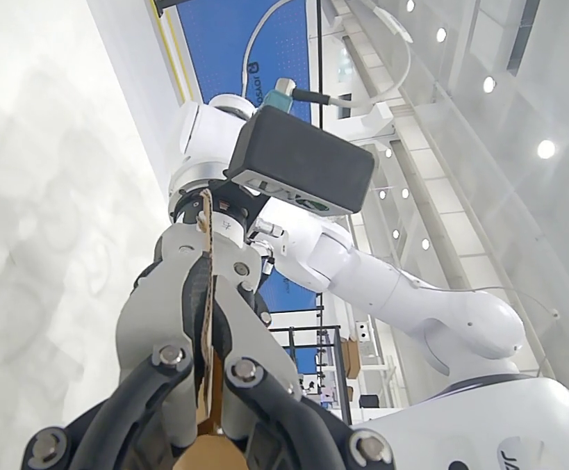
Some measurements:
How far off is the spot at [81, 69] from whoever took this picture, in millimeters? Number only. 377
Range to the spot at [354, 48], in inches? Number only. 257.3
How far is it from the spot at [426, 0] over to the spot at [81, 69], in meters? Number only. 6.231
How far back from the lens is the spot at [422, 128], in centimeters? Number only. 596.3
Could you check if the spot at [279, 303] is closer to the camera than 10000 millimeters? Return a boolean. true
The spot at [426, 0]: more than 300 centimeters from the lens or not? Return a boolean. true
